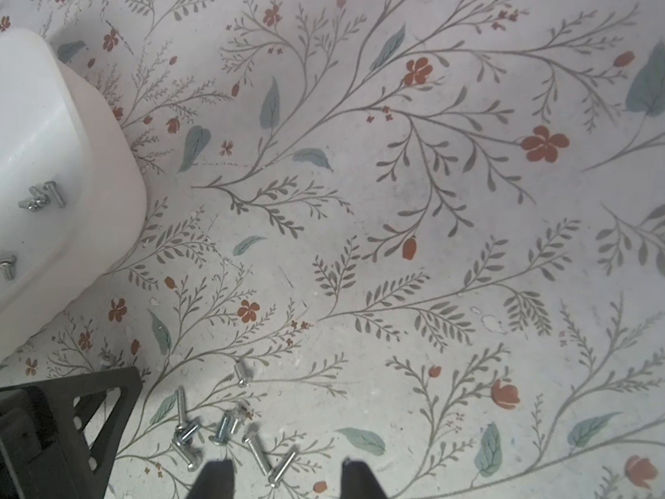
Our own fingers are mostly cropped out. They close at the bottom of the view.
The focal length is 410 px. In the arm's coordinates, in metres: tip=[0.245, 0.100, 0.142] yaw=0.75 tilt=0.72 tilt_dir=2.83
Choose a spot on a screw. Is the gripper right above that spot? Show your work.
Screw: at (291, 455)
Where the gripper would land: (385, 394)
Error right in the image ≈ -0.052 m
Error up in the image ≈ -0.034 m
Image right, in the arm's axes = (cos(yaw), sin(yaw)) = (cos(0.75), sin(0.75)) = (0.732, 0.682)
Image up, in the arm's axes = (-sin(yaw), cos(yaw)) = (-0.682, 0.732)
Move = error right * image right + error up * image up = -0.052 * (0.732, 0.682) + (-0.034) * (-0.682, 0.732) = (-0.015, -0.060) m
Goal = tip + move = (0.245, 0.100) + (-0.015, -0.060) = (0.230, 0.040) m
Length of the move = sqrt((-0.015)^2 + (-0.060)^2) = 0.062 m
Lined up (within 0.02 m)? 0.062 >= 0.02, so no
